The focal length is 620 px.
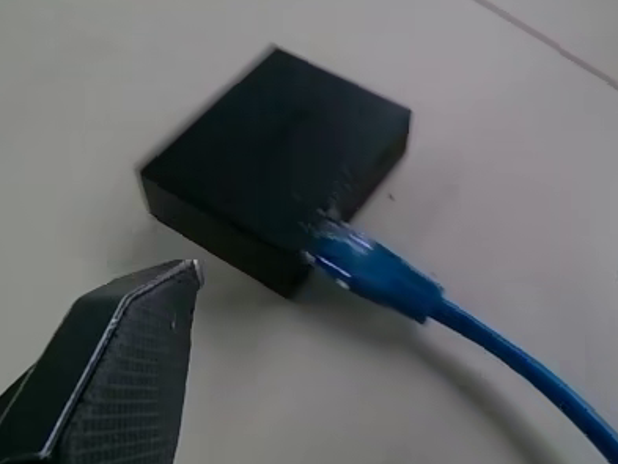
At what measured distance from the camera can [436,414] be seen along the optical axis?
12.8 centimetres

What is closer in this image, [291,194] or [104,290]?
[104,290]

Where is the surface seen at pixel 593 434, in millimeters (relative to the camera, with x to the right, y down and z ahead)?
(59, 42, 122)

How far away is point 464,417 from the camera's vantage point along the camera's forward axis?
0.13m

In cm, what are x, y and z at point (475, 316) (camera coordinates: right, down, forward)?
(3.9, 2.0, 14.0)

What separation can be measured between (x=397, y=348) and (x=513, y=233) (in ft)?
0.14

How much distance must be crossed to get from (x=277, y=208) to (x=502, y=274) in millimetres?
56

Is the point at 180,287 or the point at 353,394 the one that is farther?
the point at 353,394

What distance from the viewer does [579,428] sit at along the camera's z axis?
12.4 cm

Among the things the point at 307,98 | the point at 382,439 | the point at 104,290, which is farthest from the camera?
the point at 307,98

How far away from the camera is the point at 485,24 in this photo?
21.1 centimetres

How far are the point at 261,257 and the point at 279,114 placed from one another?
0.135 feet

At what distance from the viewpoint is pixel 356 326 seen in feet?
0.46

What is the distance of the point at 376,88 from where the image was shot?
0.19 meters

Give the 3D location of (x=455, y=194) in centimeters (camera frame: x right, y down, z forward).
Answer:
(3.9, -1.0, 16.3)

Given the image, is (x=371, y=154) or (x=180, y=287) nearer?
(x=180, y=287)

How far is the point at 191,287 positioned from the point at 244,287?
50 millimetres

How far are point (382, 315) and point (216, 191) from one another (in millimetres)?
48

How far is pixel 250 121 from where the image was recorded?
161mm

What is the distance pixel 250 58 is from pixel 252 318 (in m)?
0.09

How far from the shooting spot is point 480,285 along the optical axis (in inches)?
5.69

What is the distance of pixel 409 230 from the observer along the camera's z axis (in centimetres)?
15.6

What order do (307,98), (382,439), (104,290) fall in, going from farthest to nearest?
(307,98) > (382,439) > (104,290)
